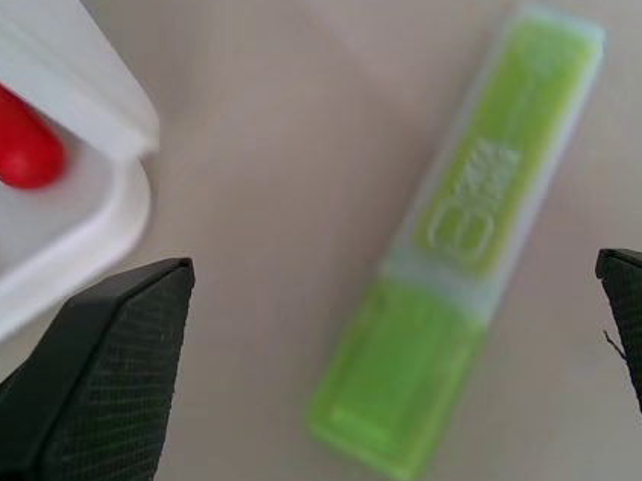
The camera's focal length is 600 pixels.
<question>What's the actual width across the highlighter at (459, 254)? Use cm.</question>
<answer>The highlighter at (459, 254): about 3.0 cm.</answer>
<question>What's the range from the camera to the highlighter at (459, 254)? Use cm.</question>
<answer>I'd estimate 14.9 cm.</answer>
